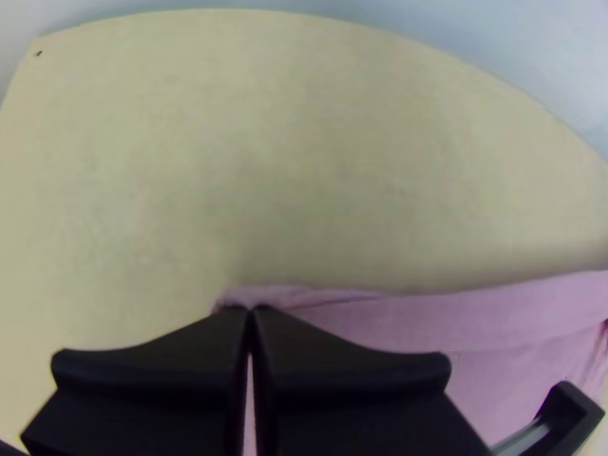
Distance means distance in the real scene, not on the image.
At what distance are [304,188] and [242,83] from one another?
8.0 cm

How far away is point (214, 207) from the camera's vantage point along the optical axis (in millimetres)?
154

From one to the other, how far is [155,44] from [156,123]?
0.243 ft

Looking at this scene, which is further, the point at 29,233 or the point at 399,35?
the point at 399,35

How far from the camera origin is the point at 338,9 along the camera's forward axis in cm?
20.7

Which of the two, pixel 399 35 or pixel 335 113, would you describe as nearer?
pixel 335 113

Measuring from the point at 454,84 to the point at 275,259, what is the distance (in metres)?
0.213

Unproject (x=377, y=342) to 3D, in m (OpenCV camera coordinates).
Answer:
(0.041, 0.060, 0.144)

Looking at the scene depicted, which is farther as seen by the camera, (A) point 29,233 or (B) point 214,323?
(A) point 29,233

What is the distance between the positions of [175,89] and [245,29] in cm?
7.3

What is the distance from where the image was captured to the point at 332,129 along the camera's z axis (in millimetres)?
175

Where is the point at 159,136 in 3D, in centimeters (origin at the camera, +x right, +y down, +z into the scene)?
(-8.5, -5.6, 15.3)

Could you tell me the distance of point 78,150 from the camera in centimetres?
14.1

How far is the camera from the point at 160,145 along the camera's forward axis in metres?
0.153

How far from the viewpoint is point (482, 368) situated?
16.4cm

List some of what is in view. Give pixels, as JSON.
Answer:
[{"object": "pink cloth", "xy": [505, 316]}]

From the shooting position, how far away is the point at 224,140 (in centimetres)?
16.0

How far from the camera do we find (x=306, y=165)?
0.550 feet
